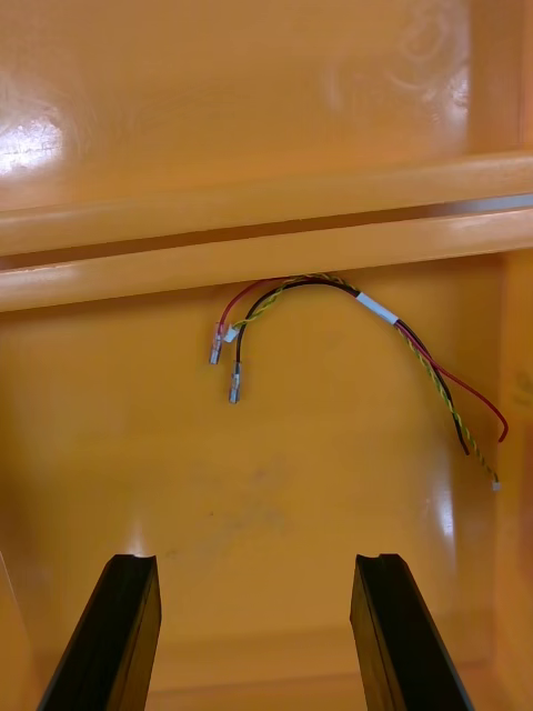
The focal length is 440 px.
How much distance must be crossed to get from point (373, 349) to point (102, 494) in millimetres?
174

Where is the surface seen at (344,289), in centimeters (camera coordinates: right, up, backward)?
(4.4, 3.3, -22.2)

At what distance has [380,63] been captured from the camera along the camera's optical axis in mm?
198

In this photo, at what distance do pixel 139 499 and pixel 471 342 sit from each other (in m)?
0.205

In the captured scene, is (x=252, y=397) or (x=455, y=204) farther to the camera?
(x=252, y=397)

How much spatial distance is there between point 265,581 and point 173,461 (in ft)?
0.321

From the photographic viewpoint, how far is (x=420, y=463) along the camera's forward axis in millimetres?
250

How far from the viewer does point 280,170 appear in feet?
0.689

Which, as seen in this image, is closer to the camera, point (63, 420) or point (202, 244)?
point (202, 244)

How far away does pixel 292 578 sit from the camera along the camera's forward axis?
0.269 meters

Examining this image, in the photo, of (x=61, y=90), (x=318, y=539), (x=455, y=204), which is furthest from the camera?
(x=318, y=539)

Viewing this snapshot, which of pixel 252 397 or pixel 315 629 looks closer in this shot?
pixel 252 397

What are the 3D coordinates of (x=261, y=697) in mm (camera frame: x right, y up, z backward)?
(3, -226, -286)

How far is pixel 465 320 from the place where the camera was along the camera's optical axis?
22.9 cm

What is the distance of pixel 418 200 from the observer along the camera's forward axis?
0.505 feet

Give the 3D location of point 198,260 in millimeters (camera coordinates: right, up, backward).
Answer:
(-21, 34, -158)

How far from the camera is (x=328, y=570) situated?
26.8cm

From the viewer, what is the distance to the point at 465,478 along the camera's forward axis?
252mm

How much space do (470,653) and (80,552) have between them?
0.260m

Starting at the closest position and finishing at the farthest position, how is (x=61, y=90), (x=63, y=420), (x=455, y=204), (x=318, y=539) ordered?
(x=455, y=204) → (x=61, y=90) → (x=63, y=420) → (x=318, y=539)

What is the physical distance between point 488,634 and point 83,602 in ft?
0.854

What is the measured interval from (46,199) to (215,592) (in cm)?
24.4

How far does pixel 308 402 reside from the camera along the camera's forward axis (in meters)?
0.240
